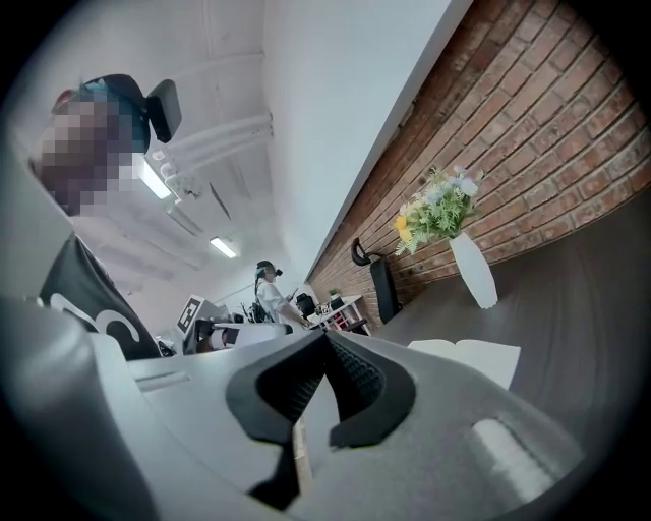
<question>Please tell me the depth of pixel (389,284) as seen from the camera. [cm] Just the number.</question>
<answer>68.8</answer>
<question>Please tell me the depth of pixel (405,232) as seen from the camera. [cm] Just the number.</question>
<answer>35.7</answer>
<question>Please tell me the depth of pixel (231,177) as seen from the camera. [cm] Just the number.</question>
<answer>194.1</answer>
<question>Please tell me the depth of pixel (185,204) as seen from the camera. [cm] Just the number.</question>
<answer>148.7</answer>
